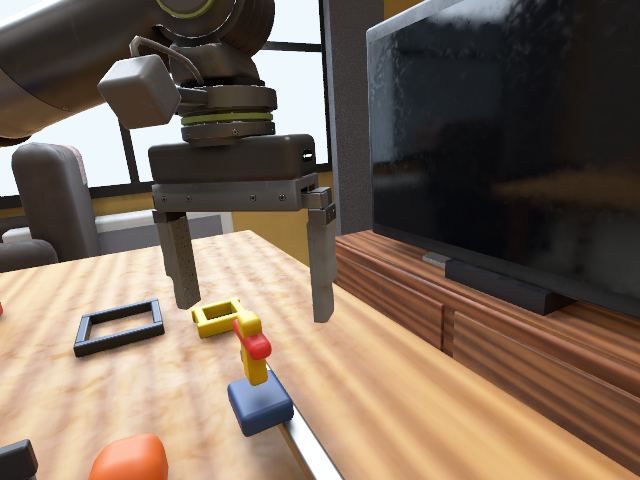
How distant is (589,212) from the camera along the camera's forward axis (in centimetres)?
81.1

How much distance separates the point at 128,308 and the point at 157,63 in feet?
1.811

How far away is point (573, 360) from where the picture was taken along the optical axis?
2.747 ft

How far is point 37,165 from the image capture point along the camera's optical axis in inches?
48.73

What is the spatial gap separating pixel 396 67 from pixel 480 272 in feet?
2.475

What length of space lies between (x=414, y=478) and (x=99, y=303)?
0.629 m

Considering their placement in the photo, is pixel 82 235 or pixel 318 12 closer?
pixel 82 235

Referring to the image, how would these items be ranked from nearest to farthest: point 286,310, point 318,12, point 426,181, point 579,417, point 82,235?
point 286,310 < point 579,417 < point 426,181 < point 82,235 < point 318,12

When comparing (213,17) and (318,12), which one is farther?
(318,12)

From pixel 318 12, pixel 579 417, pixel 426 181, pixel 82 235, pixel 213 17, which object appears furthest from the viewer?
pixel 318 12

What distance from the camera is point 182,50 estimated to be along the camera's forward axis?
0.691ft

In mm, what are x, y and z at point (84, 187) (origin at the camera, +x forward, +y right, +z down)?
(1704, -1103, -246)

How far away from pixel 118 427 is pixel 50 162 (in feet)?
4.073

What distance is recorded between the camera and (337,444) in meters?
0.332

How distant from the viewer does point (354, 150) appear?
2433 millimetres

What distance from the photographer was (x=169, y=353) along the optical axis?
499 millimetres

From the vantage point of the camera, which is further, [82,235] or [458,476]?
[82,235]

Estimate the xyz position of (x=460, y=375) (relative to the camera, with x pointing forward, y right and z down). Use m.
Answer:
(0.414, 0.160, 0.154)

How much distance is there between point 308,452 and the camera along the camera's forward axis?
0.899 ft

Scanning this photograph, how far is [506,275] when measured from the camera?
3.443ft

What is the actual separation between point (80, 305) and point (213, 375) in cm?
39.6

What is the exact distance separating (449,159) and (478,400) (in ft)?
2.960

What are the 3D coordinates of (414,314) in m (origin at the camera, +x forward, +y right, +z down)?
(1.310, 0.340, 0.268)
